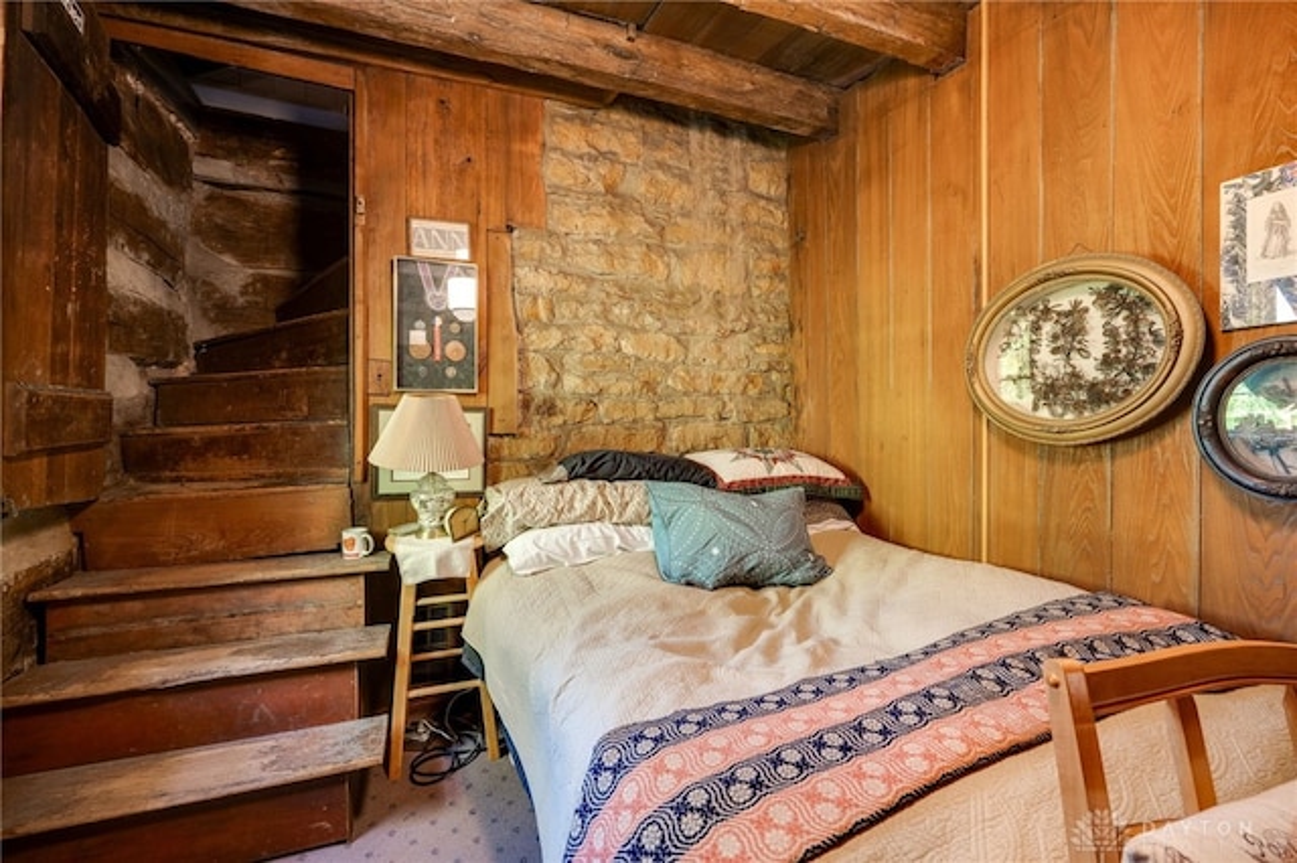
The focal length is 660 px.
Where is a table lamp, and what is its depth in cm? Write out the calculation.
Position in the image: (426, 454)
Edge pixels: (426, 537), (428, 396)
Apparent size = √((428 − 426)² + (537 − 396)²) = 141 px
Physical size ≈ 39.9 cm
Depth = focal length × physical size / apparent size = 660 × 39.9 / 141 = 186.8 cm
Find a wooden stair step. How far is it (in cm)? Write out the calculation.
Position in the image: (205, 576)
Edge pixels: (31, 592), (388, 560)
Apparent size = √((388 − 31)² + (592 − 560)²) = 358 px
Physical size ≈ 96.0 cm
Depth = focal length × physical size / apparent size = 660 × 96.0 / 358 = 177.0 cm
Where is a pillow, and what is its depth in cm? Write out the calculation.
Position in the image: (732, 537)
Edge pixels: (653, 523), (827, 564)
Apparent size = √((827 − 653)² + (564 − 523)²) = 179 px
Physical size ≈ 48.6 cm
Depth = focal length × physical size / apparent size = 660 × 48.6 / 179 = 179.2 cm
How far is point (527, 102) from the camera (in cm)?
235.5
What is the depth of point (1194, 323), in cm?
155.5
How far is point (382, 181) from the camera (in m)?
2.175
